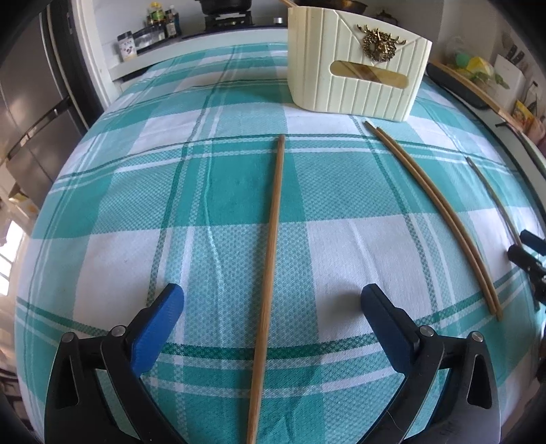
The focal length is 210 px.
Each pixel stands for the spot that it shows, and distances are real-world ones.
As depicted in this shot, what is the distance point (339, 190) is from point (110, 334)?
16.5 centimetres

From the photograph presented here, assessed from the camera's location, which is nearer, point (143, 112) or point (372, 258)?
point (372, 258)

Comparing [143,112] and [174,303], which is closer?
[174,303]

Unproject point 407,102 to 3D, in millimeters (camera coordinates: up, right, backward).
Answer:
(152, 167, -186)

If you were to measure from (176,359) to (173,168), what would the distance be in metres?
0.150

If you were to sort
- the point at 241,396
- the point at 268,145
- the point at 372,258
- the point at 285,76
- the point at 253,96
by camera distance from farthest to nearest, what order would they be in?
the point at 285,76
the point at 253,96
the point at 268,145
the point at 372,258
the point at 241,396

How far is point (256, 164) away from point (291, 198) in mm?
45

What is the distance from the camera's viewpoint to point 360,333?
98mm

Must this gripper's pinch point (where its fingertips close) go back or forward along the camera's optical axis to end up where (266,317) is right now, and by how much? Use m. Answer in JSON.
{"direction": "back", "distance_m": 0.026}

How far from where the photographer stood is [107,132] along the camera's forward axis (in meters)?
0.225

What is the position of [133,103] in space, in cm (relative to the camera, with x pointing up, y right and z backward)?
(22.5, -25.2, -27.6)

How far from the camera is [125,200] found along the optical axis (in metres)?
0.151

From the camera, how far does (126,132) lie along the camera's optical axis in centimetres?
21.6

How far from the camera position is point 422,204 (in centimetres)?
14.4

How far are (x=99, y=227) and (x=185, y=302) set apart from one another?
0.110 metres

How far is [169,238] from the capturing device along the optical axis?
0.131 meters

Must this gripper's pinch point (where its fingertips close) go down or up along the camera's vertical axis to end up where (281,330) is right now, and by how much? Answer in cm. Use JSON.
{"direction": "down", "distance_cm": 2.0}

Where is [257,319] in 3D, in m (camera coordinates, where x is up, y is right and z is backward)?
(-0.050, -0.008, -0.105)

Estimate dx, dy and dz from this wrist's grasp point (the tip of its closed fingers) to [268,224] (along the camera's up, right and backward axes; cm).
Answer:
(3.6, -0.2, -0.6)

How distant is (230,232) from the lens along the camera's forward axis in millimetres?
133

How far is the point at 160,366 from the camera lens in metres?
0.087

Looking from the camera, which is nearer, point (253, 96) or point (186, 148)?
point (186, 148)

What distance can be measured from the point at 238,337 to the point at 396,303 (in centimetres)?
9.3

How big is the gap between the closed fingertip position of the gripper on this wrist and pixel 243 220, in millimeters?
43

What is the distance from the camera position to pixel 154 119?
0.739ft

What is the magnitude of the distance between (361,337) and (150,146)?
251mm

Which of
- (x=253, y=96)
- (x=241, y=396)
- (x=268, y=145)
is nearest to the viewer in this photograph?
(x=241, y=396)
